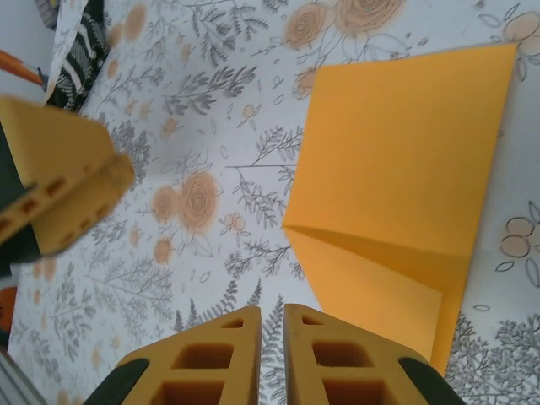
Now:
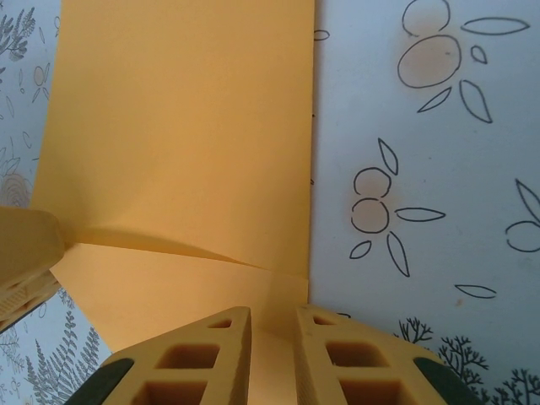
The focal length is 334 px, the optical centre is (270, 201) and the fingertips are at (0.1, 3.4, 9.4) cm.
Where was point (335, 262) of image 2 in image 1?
[485, 271]
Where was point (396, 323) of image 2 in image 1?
[525, 317]
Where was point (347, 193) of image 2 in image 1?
[500, 230]
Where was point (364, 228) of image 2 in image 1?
[510, 253]
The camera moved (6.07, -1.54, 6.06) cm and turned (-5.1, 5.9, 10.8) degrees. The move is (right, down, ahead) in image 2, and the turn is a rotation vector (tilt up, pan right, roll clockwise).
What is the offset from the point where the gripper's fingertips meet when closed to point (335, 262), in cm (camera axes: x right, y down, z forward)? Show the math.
Same point in image 1: (485, 271)
Lens distortion: small
Corrected for the turn = (485, 271) rotated by (5.1, -5.9, -10.8) degrees = (444, 202)
Disparity in x = 444 − 335 = 109 px
Pixels from centre = 444 − 270 = 174 px
Depth = (focal length × move right − pixels from centre × move ahead) ÷ disparity = (334 × 6.07 − 174 × 6.06) ÷ 109 = (2027.38 − 1054.44) ÷ 109 = 972.94 ÷ 109 = 8.9 cm
Right of the camera = (x − centre x) × depth ÷ focal length = (335 − 270) × 8.9 ÷ 334 = 1.7 cm
Down from the camera = (y − centre y) × depth ÷ focal length = (262 − 201) × 8.9 ÷ 334 = 1.6 cm
Offset = (right, down, depth) − fingertips = (1.7, 1.6, 8.9) − (0.1, 3.4, 9.4) = (1.6, -1.8, -0.5) cm
Between the fingers? maybe
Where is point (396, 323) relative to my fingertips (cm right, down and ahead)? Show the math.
Same point in image 1: (525, 317)
Lens distortion: small
Corrected for the turn = (525, 317) rotated by (5.1, -5.9, -10.8) degrees = (483, 236)
Disparity in x = 483 − 396 = 87 px
Pixels from centre = 483 − 270 = 213 px
Depth = (focal length × move right − pixels from centre × move ahead) ÷ disparity = (334 × 6.07 − 213 × 6.06) ÷ 87 = (2027.38 − 1290.78) ÷ 87 = 736.6 ÷ 87 = 8.5 cm
Right of the camera = (x − centre x) × depth ÷ focal length = (396 − 270) × 8.5 ÷ 334 = 3.2 cm
Down from the camera = (y − centre y) × depth ÷ focal length = (323 − 201) × 8.5 ÷ 334 = 3.1 cm
Offset = (right, down, depth) − fingertips = (3.2, 3.1, 8.5) − (0.1, 3.4, 9.4) = (3.1, -0.3, -0.9) cm
Between the fingers? maybe
